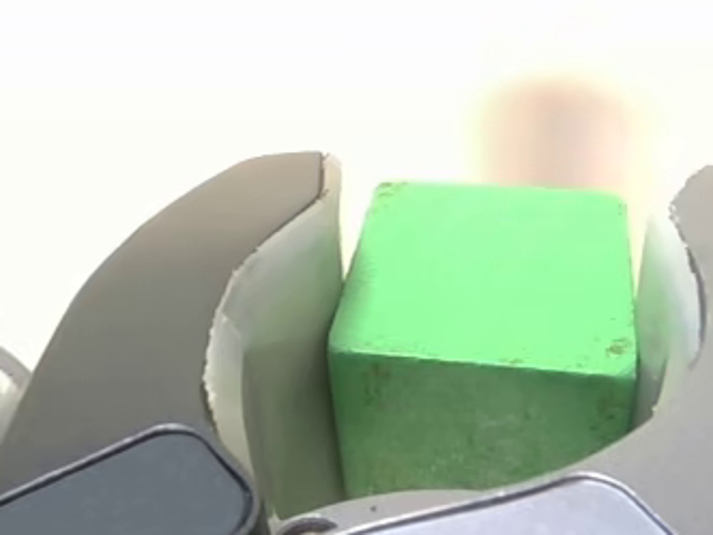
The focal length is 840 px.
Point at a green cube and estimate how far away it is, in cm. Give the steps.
Position in the image: (484, 323)
Endpoints: (330, 341), (633, 329)
Size in the image = sqrt((633 - 330)^2 + (341 - 329)^2) = 303 px
Physical size: about 3.8 cm
Distance = focal length * physical size / size in the image = 840 * 3.8 / 303 = 10.5 cm
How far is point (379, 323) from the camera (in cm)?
10.8
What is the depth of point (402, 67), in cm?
29.5
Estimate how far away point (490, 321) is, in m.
0.11
